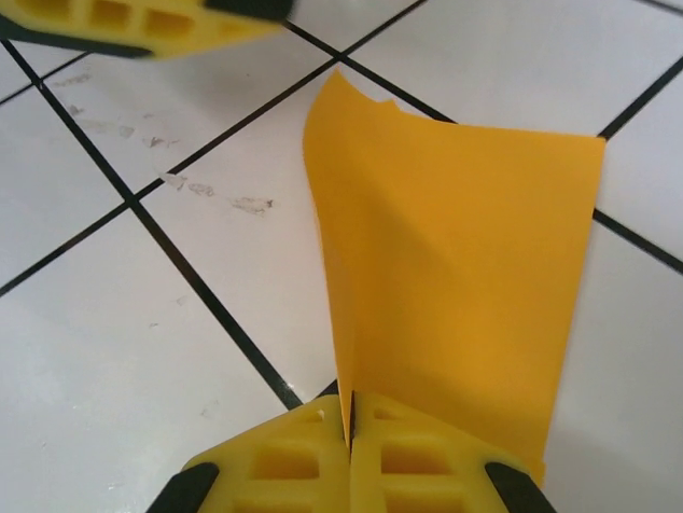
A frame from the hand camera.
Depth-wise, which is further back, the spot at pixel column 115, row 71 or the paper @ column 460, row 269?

spot at pixel column 115, row 71

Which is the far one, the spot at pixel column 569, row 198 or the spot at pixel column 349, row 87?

spot at pixel column 349, row 87

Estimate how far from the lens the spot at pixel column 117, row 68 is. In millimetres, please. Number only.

193

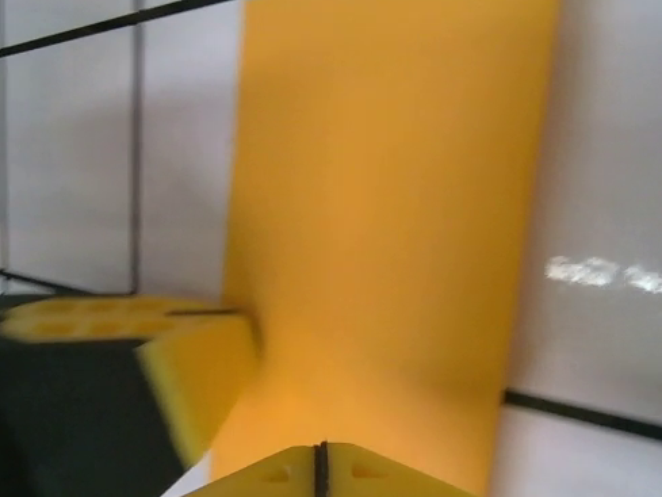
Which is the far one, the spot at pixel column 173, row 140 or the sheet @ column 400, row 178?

spot at pixel column 173, row 140

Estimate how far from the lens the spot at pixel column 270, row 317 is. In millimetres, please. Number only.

155

